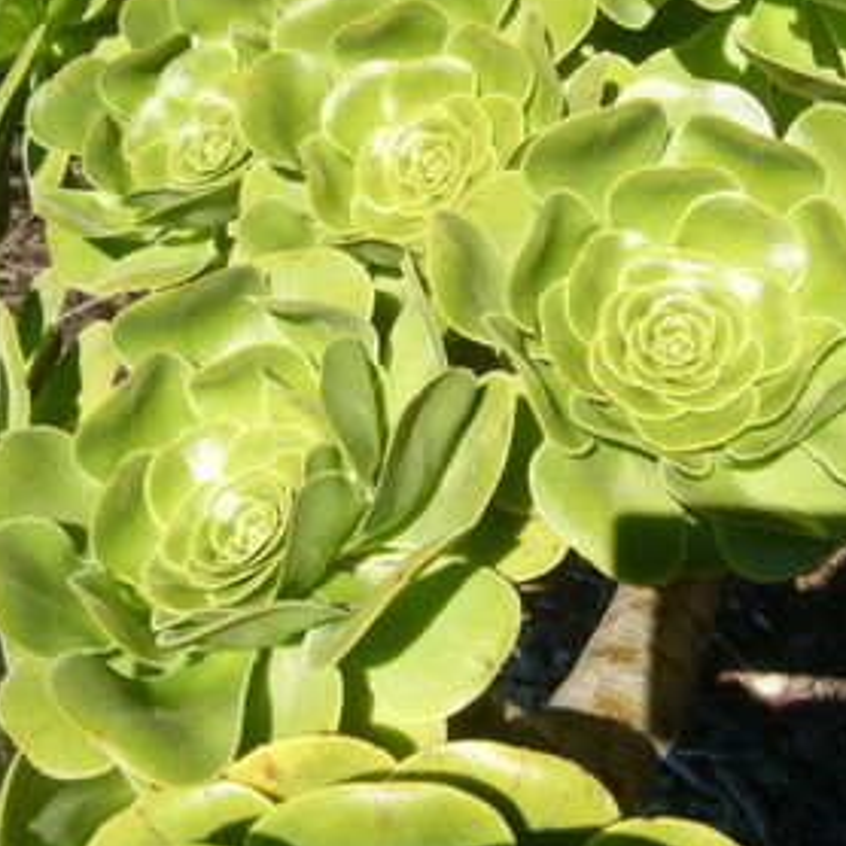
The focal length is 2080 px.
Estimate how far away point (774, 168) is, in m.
0.64
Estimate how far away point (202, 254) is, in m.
0.74
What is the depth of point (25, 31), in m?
0.79
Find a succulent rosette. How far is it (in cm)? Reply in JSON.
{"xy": [251, 537], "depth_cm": 64.2}
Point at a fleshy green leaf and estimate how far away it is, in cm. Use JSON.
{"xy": [159, 713], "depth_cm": 63.0}
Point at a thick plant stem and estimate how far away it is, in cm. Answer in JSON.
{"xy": [631, 686], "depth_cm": 73.8}
